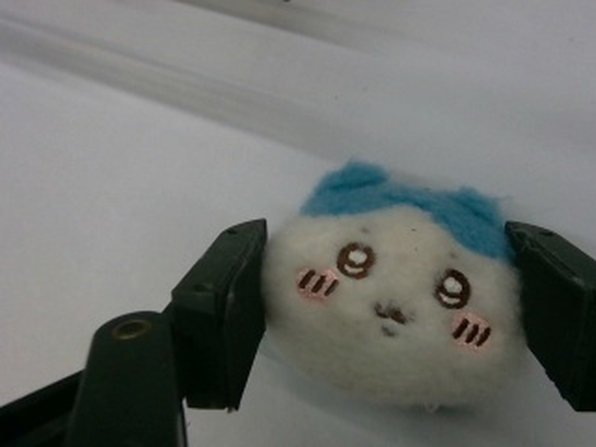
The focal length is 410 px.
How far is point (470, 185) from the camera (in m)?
0.12
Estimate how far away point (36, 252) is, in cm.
13.6
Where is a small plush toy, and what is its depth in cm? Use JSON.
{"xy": [392, 293], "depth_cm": 7.0}
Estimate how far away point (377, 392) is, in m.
0.07
